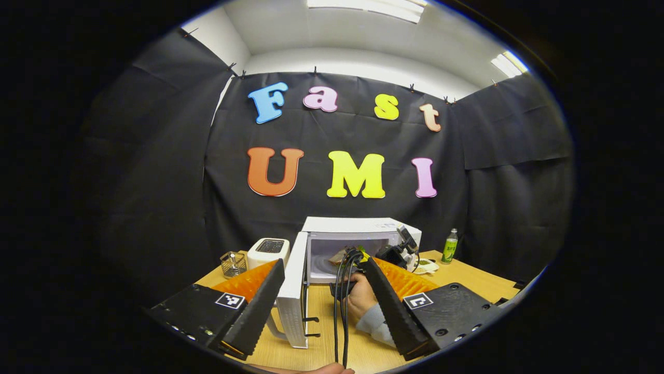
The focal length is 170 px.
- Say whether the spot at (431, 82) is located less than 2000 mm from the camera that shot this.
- Yes
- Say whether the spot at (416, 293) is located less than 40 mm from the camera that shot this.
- No
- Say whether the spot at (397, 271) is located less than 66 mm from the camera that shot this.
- No
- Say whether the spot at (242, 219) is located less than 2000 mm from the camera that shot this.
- Yes
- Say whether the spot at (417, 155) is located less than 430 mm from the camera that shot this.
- No
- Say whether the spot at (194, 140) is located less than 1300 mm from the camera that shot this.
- Yes
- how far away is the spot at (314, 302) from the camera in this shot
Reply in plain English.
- The distance from the camera to the spot at (314, 302) is 395 mm.
